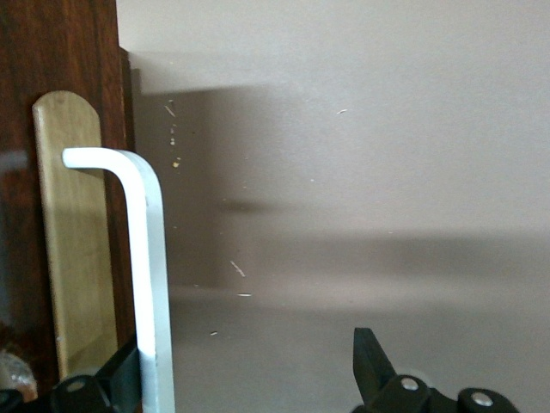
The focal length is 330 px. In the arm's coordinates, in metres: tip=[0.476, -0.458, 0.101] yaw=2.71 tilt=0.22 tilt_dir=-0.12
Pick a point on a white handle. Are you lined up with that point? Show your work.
White handle: pixel (138, 178)
Going straight down, the gripper lands at: (292, 267)
Offset right in the picture ≈ -0.030 m
Offset up in the picture ≈ 0.081 m
Picture right, in the arm's axes = (cos(yaw), sin(yaw)) = (cos(2.71), sin(2.71)) = (-0.908, 0.418)
Picture up, in the arm's axes = (-sin(yaw), cos(yaw)) = (-0.418, -0.908)
Move = offset right × picture right + offset up × picture up = -0.030 × (-0.908, 0.418) + 0.081 × (-0.418, -0.908) = (-0.007, -0.086) m
New position = tip + move = (0.476, -0.458) + (-0.007, -0.086) = (0.469, -0.544) m
Distance to move = √((-0.007)² + (-0.086)²) = 0.086 m
Lined up (within 0.02 m)? 0.086 ≥ 0.02, so no
